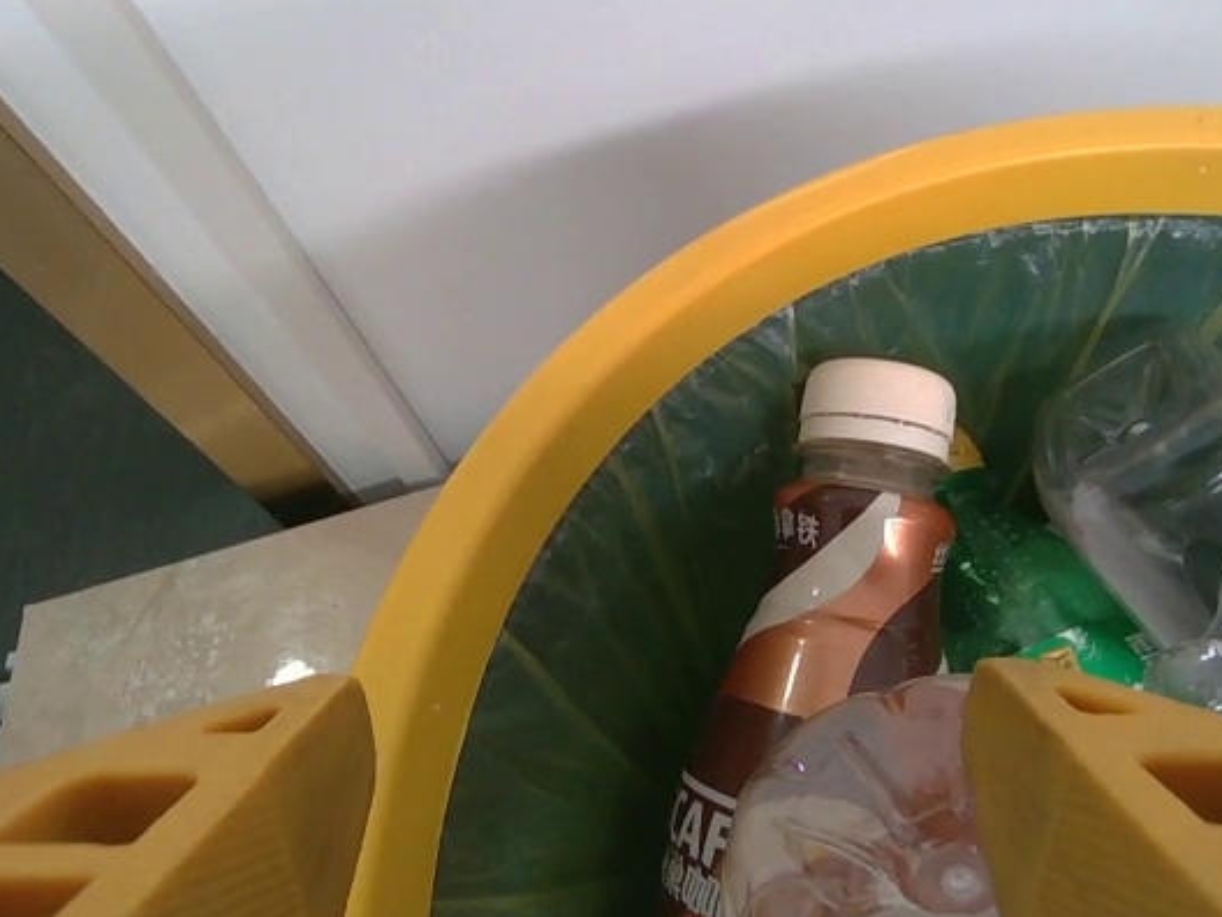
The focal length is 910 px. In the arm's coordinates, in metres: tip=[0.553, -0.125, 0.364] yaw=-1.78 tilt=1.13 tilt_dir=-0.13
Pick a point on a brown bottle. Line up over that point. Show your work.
Brown bottle: at (850, 570)
Going straight down, the gripper lands at: (728, 852)
Gap right in the image: about 0.026 m
Gap up in the image: about 0.049 m
Image right, in the arm's axes = (cos(yaw), sin(yaw)) = (cos(-1.78), sin(-1.78)) = (-0.208, -0.978)
Image up, in the arm's axes = (-sin(yaw), cos(yaw)) = (0.978, -0.208)
Move = gap right * image right + gap up * image up = 0.026 * (-0.208, -0.978) + 0.049 * (0.978, -0.208) = (0.043, -0.036) m
New position = tip + move = (0.553, -0.125) + (0.043, -0.036) = (0.596, -0.161) m
Distance to move = sqrt(0.043^2 + (-0.036)^2) = 0.056 m
Lined up before the move (within 0.02 m)? 0.056 >= 0.02, so no
